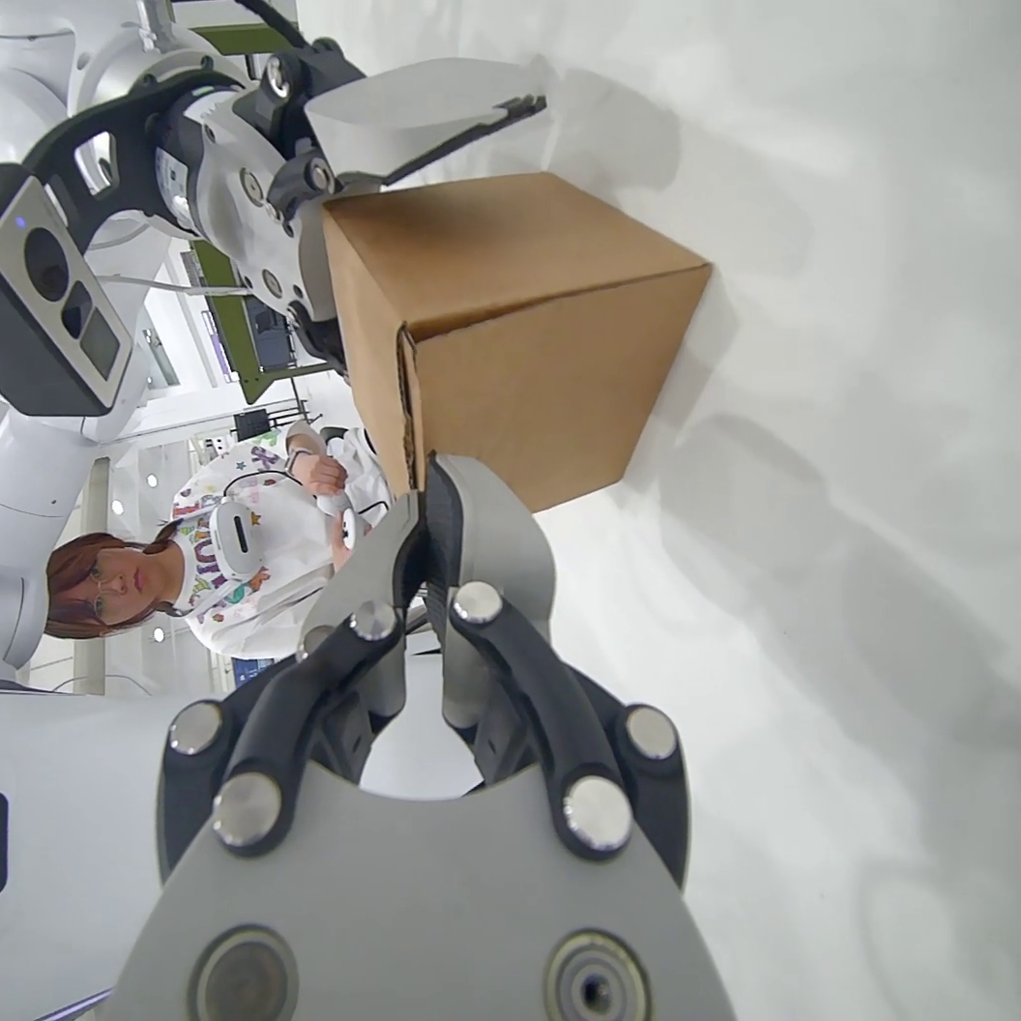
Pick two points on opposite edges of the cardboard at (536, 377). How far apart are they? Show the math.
Actual size ≈ 10.5 cm
Opposite edges: (506, 177), (555, 504)
Apparent size = sqrt((555 - 506)^2 + (504 - 177)^2) = 331 px
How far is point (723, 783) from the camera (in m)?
0.163
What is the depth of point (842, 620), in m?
0.103
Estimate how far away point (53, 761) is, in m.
0.330
